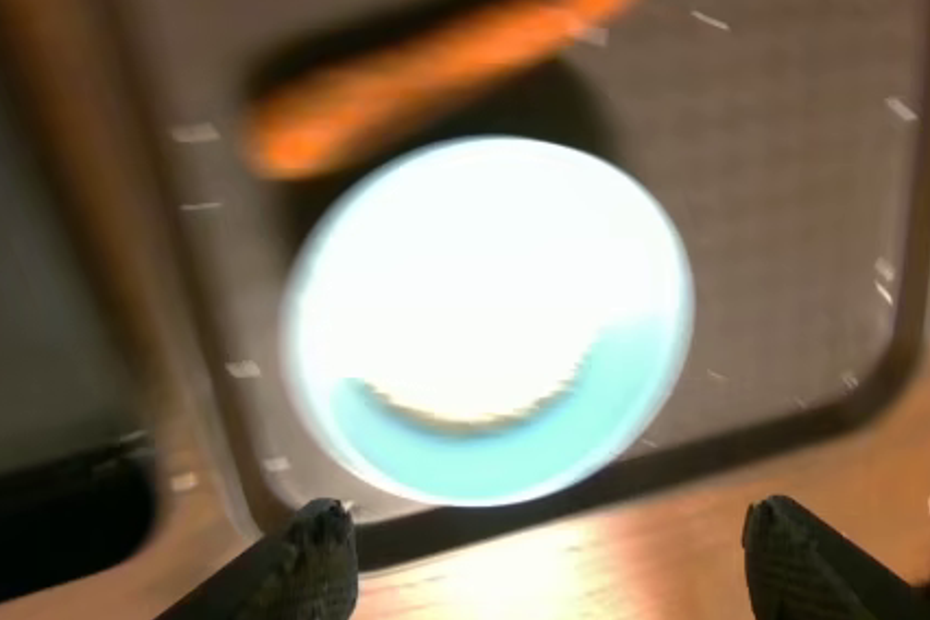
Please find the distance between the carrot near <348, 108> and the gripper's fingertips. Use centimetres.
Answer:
My estimate: 14.3 cm.
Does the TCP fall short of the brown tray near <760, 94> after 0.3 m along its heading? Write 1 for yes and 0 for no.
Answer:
0
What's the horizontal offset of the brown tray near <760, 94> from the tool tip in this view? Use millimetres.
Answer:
81 mm right or so.
